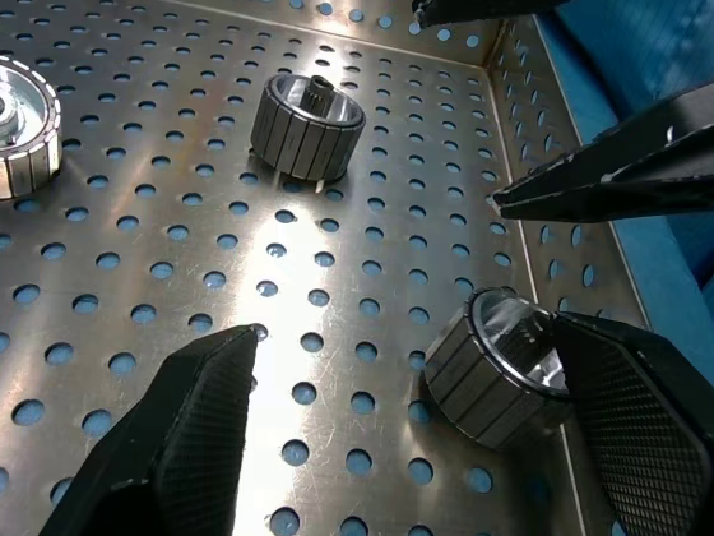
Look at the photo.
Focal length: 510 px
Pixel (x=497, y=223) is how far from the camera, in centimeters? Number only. 20.6
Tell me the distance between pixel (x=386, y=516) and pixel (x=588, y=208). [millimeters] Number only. 87
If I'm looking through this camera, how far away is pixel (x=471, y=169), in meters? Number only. 0.223
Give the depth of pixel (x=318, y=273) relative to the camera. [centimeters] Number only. 17.0
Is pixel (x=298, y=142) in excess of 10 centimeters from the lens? yes
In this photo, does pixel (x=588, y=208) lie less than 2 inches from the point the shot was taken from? no
